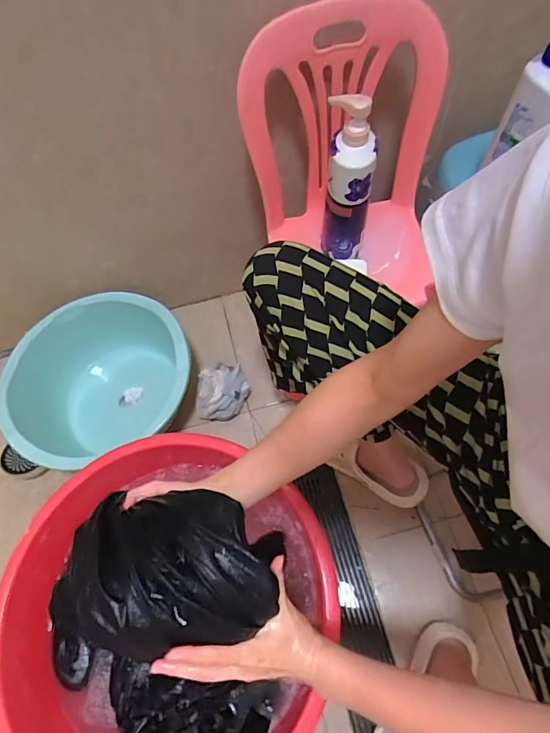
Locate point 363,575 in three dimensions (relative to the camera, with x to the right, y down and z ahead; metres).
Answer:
(0.167, 0.392, 0.794)

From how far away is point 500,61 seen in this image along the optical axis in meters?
0.738

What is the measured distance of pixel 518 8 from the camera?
0.676 meters

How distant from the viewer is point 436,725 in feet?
1.153

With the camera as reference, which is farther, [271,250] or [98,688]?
[98,688]

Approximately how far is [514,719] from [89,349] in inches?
34.85

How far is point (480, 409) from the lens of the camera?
0.529 metres

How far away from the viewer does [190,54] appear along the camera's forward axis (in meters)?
0.621

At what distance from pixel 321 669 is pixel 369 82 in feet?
2.564

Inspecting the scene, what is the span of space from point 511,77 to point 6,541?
1334 millimetres

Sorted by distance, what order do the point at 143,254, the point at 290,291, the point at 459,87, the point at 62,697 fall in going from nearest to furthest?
the point at 290,291, the point at 62,697, the point at 459,87, the point at 143,254

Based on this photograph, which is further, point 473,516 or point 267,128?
point 267,128

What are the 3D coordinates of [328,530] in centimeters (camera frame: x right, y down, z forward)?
(10.6, 32.1, 82.8)

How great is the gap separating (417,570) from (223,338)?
26.08 inches

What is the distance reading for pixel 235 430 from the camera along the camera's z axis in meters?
0.939

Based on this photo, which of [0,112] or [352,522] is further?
[352,522]

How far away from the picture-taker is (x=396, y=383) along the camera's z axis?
41.0cm

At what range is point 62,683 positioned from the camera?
0.662 metres

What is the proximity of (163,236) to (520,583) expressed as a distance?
81.9cm

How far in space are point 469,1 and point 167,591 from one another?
34.82 inches

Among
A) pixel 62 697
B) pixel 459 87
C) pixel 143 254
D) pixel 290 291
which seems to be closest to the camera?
pixel 290 291

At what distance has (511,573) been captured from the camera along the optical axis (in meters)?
0.513

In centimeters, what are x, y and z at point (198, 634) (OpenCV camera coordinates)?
(-7.0, 24.7, 39.0)
